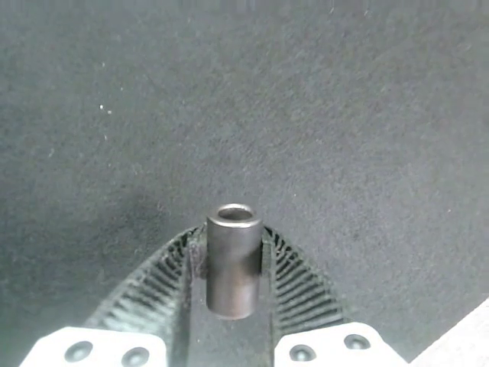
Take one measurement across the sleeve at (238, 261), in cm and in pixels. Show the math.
True size ~ 1.9 cm
Opposite edges: (206, 260), (260, 263)
Size in pixels = sqrt((260 - 206)**2 + (263 - 260)**2) = 54 px
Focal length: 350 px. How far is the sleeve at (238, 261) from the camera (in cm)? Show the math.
Distance = focal length * true size / size in pixels = 350 * 1.9 / 54 = 12.3 cm
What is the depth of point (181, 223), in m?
0.17
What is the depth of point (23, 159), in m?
0.16
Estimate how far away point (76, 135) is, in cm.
16.3
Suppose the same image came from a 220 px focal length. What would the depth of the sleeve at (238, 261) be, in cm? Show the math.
Distance = focal length * true size / size in pixels = 220 * 1.9 / 54 = 7.7 cm
